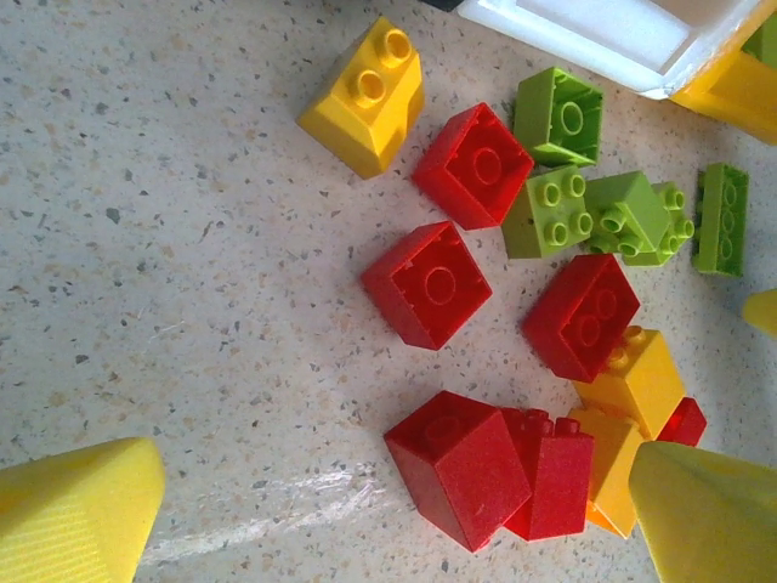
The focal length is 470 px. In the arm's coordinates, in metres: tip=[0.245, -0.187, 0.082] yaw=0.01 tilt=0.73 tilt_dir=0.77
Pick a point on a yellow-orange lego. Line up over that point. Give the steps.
Yellow-orange lego: at (362, 114)
Spot straight below the gripper: (277, 396)
Error right in the picture ≈ 0.015 m
Error up in the picture ≈ 0.085 m
Picture right, in the arm's axes = (cos(yaw), sin(yaw)) = (cos(0.01), sin(0.01)) = (1.000, 0.010)
Picture up, in the arm's axes = (-sin(yaw), cos(yaw)) = (-0.010, 1.000)
Move = error right * picture right + error up * picture up = 0.015 * (1.000, 0.010) + 0.085 * (-0.010, 1.000) = (0.014, 0.085) m
Target = tip + move = (0.245, -0.187) + (0.014, 0.085) = (0.259, -0.102) m
Length of the move = sqrt(0.014^2 + 0.085^2) = 0.086 m
Already lined up (within 0.02 m)? 0.086 >= 0.02, so no
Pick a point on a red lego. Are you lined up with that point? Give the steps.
Red lego: at (474, 170)
Spot straight below the gripper: (277, 396)
Error right in the picture ≈ 0.063 m
Error up in the picture ≈ 0.076 m
Picture right, in the arm's axes = (cos(yaw), sin(yaw)) = (cos(0.01), sin(0.01)) = (1.000, 0.010)
Picture up, in the arm's axes = (-sin(yaw), cos(yaw)) = (-0.010, 1.000)
Move = error right * picture right + error up * picture up = 0.063 * (1.000, 0.010) + 0.076 * (-0.010, 1.000) = (0.062, 0.077) m
Target = tip + move = (0.245, -0.187) + (0.062, 0.077) = (0.307, -0.110) m
Length of the move = sqrt(0.062^2 + 0.077^2) = 0.099 m
Lined up (within 0.02 m)? 0.099 >= 0.02, so no
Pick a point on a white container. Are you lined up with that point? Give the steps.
White container: at (646, 45)
Spot straight below the gripper: (277, 396)
Error right in the picture ≈ 0.137 m
Error up in the picture ≈ 0.134 m
Picture right, in the arm's axes = (cos(yaw), sin(yaw)) = (cos(0.01), sin(0.01)) = (1.000, 0.010)
Picture up, in the arm's axes = (-sin(yaw), cos(yaw)) = (-0.010, 1.000)
Move = error right * picture right + error up * picture up = 0.137 * (1.000, 0.010) + 0.134 * (-0.010, 1.000) = (0.136, 0.135) m
Target = tip + move = (0.245, -0.187) + (0.136, 0.135) = (0.381, -0.052) m
Length of the move = sqrt(0.136^2 + 0.135^2) = 0.192 m
Lined up (within 0.02 m)? 0.192 >= 0.02, so no
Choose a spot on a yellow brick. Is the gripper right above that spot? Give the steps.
Yellow brick: at (611, 510)
Spot straight below the gripper: (277, 396)
Error right in the picture ≈ 0.130 m
Error up in the picture ≈ -0.056 m
Picture right, in the arm's axes = (cos(yaw), sin(yaw)) = (cos(0.01), sin(0.01)) = (1.000, 0.010)
Picture up, in the arm's axes = (-sin(yaw), cos(yaw)) = (-0.010, 1.000)
Move = error right * picture right + error up * picture up = 0.130 * (1.000, 0.010) + (-0.056) * (-0.010, 1.000) = (0.131, -0.055) m
Target = tip + move = (0.245, -0.187) + (0.131, -0.055) = (0.376, -0.242) m
Length of the move = sqrt(0.131^2 + (-0.055)^2) = 0.142 m
Lined up (within 0.02 m)? 0.142 >= 0.02, so no
